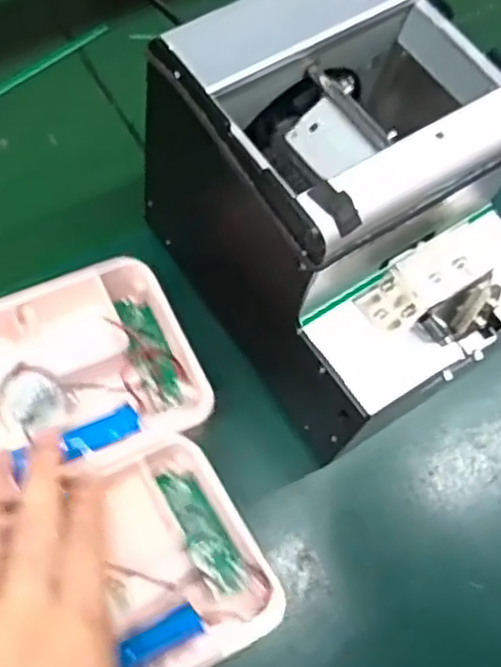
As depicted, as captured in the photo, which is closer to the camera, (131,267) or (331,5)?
(331,5)

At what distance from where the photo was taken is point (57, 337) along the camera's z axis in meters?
0.371

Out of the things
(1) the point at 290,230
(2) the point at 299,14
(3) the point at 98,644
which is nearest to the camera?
(3) the point at 98,644

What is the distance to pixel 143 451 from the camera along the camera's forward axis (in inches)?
13.25

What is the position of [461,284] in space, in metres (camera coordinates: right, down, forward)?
(0.093, -0.021, 0.332)

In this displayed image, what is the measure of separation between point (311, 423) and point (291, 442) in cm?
3.3

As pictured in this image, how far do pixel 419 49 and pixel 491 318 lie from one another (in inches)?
5.18

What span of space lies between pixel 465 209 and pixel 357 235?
9.1 centimetres

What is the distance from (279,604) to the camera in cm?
31.5

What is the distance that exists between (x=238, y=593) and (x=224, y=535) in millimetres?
29

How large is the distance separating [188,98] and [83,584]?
0.667ft

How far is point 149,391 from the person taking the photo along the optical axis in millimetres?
374

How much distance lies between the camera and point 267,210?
0.298 metres

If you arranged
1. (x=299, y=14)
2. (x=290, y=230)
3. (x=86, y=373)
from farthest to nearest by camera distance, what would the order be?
1. (x=86, y=373)
2. (x=299, y=14)
3. (x=290, y=230)

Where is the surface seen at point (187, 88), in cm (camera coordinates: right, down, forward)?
(-2.7, -10.3, 30.7)

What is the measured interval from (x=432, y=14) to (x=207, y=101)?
11.9 centimetres

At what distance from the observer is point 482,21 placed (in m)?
0.660

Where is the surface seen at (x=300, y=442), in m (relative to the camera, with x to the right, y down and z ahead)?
(0.027, 0.061, 0.400)

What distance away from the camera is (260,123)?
351 millimetres

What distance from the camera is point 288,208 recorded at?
290mm

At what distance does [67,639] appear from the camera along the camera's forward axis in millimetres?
250

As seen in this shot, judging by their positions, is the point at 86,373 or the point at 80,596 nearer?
the point at 80,596

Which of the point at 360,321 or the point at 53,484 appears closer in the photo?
the point at 53,484
